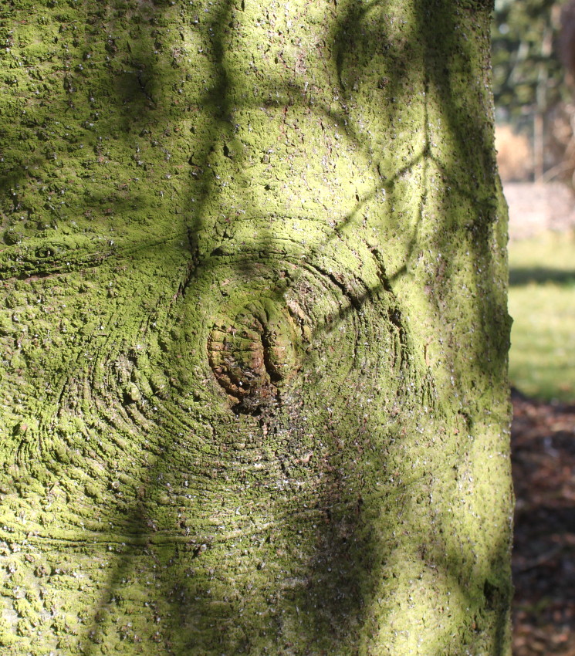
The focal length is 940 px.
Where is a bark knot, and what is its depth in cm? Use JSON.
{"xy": [254, 353], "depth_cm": 64.7}
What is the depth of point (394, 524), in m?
0.691
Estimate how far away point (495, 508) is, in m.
0.774
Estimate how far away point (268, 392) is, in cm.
65.4
